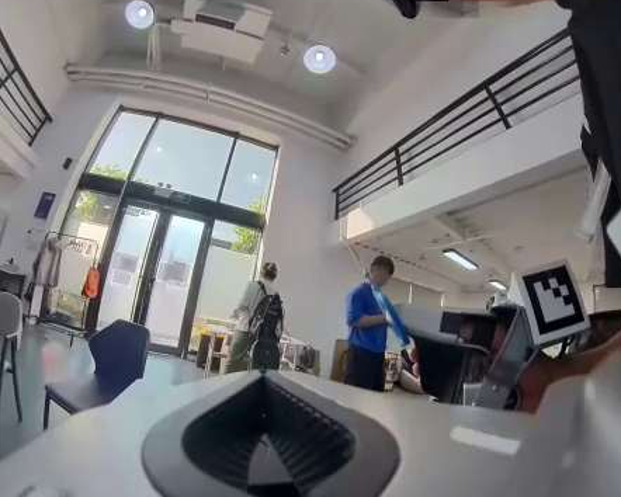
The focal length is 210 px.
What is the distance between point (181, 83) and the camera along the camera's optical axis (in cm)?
309.8

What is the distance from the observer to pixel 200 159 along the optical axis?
144.69 inches

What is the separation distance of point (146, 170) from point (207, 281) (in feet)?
7.839

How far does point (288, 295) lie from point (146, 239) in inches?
106.09

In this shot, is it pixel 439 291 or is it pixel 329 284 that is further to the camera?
pixel 439 291

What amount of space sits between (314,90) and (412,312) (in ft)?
18.898

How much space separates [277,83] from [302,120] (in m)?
1.257

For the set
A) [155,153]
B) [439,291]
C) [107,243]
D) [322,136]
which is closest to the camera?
[107,243]

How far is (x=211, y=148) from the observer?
385.1 centimetres

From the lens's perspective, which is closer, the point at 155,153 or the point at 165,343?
the point at 165,343

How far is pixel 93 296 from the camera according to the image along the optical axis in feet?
6.614

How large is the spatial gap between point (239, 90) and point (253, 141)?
3.770 feet

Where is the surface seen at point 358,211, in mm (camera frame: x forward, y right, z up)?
(3576, 809, 619)

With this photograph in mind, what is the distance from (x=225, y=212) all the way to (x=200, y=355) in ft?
8.315

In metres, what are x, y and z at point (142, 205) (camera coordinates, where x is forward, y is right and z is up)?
(2.947, -2.849, 0.820)

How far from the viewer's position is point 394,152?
333.7 centimetres

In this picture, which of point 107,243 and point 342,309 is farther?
point 342,309

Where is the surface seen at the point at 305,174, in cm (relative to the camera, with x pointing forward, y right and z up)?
(454.0, -7.7, 159.6)

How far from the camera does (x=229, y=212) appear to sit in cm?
371.1

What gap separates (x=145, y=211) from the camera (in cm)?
296.1

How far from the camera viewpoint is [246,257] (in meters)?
3.757

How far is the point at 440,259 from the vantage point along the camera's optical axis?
177.22 inches

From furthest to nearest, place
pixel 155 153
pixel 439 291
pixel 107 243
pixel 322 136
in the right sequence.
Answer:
pixel 439 291 → pixel 322 136 → pixel 155 153 → pixel 107 243
